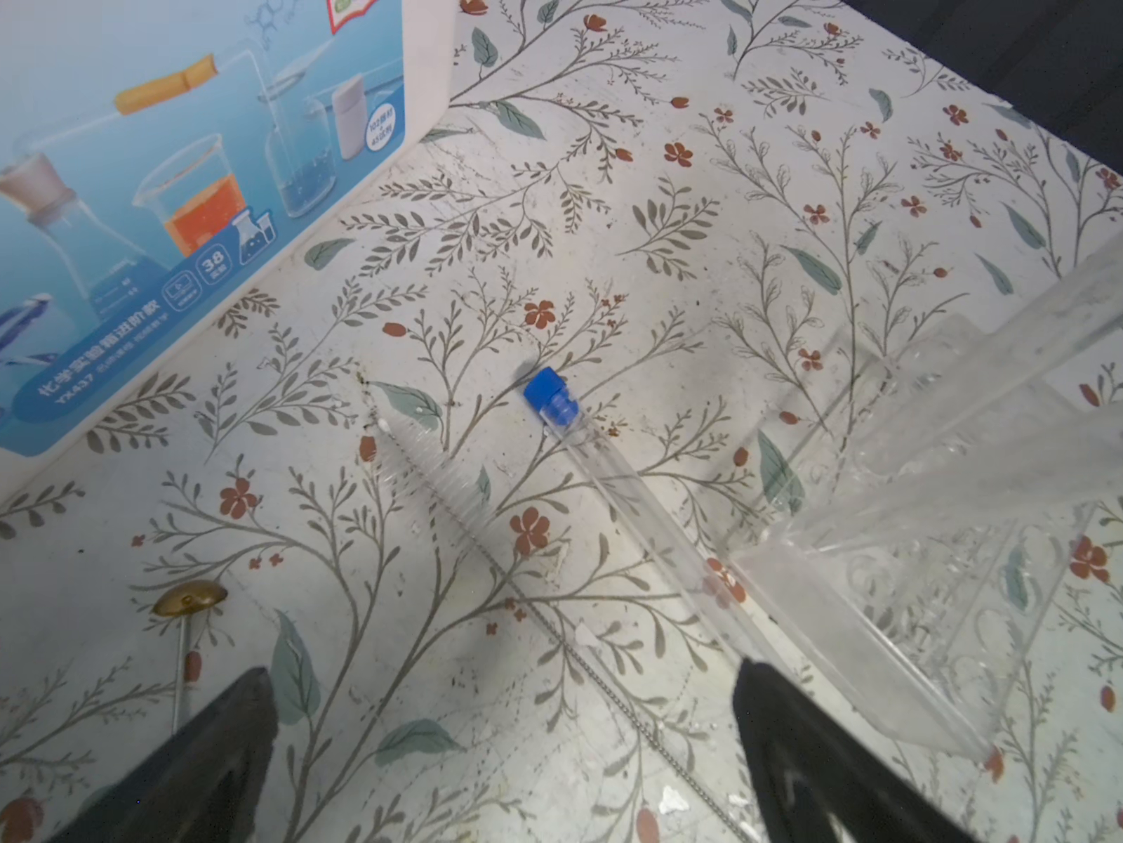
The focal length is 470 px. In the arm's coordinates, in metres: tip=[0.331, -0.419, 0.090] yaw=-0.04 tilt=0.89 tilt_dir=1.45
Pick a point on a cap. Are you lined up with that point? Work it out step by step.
Cap: pixel (545, 390)
Spot straight below the gripper: (481, 677)
Offset right in the image ≈ 0.022 m
Offset up in the image ≈ 0.094 m
Image right, in the arm's axes = (cos(yaw), sin(yaw)) = (cos(-0.04), sin(-0.04)) = (0.999, -0.040)
Image up, in the arm's axes = (-sin(yaw), cos(yaw)) = (0.040, 0.999)
Move = offset right × image right + offset up × image up = 0.022 × (0.999, -0.040) + 0.094 × (0.040, 0.999) = (0.026, 0.093) m
Goal = tip + move = (0.331, -0.419) + (0.026, 0.093) = (0.357, -0.326) m
Length of the move = √(0.026² + 0.093²) = 0.097 m
Lined up (within 0.02 m)? 0.097 ≥ 0.02, so no
